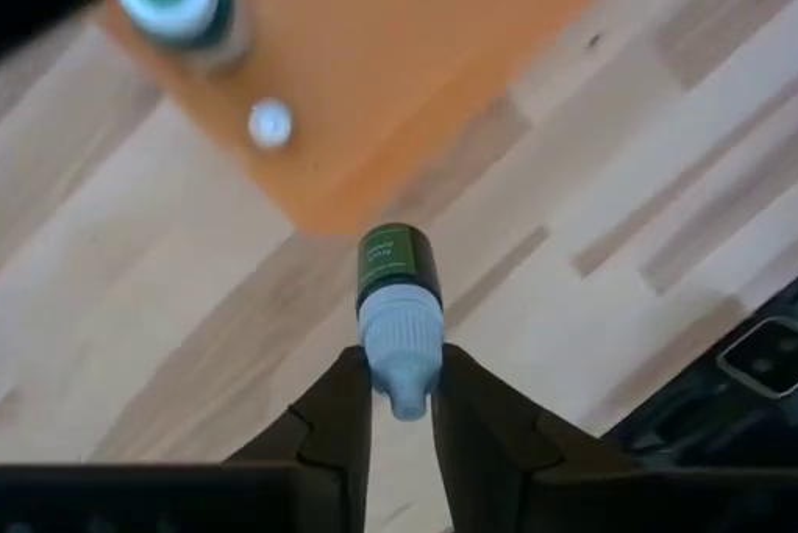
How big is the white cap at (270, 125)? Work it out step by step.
Real size ≈ 1.9 cm
Endpoints: (270, 99), (270, 147)
Apparent size = 147 − 99 = 48 px
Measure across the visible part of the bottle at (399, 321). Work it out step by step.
Real size ≈ 1.7 cm
Endpoints: (359, 325), (442, 318)
Apparent size = √((442 − 359)² + (325 − 318)²) = 83 px
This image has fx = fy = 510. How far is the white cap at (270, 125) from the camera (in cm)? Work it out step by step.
Distance from the camera = focal length × real size ÷ apparent size = 510 × 1.9 ÷ 48 = 20.2 cm
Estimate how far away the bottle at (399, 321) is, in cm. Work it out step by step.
Distance from the camera = focal length × real size ÷ apparent size = 510 × 1.7 ÷ 83 = 10.4 cm
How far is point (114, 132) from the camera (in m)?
0.243
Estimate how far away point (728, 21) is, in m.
0.259
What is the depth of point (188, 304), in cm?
27.3
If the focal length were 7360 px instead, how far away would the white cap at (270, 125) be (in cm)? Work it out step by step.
Distance from the camera = focal length × real size ÷ apparent size = 7360 × 1.9 ÷ 48 = 291.3 cm
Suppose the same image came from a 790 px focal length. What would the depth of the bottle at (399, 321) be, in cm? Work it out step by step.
Distance from the camera = focal length × real size ÷ apparent size = 790 × 1.7 ÷ 83 = 16.2 cm
